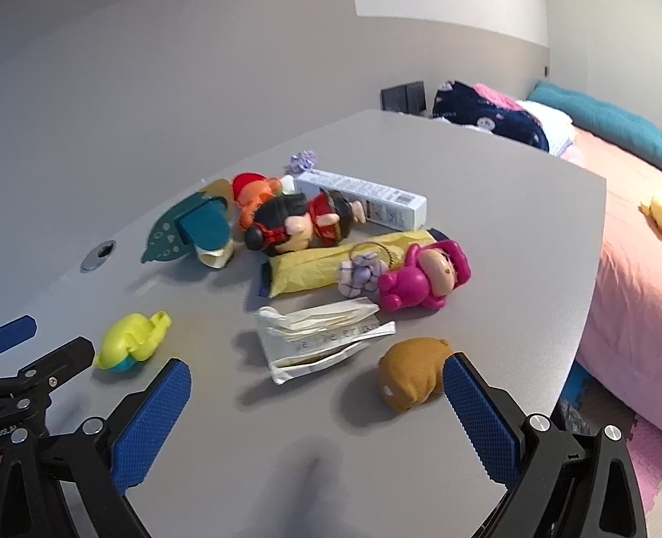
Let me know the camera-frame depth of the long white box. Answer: 28.2cm
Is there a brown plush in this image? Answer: yes
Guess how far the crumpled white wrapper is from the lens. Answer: 18.3cm
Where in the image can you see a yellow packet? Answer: 335,267
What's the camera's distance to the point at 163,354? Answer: 20.5cm
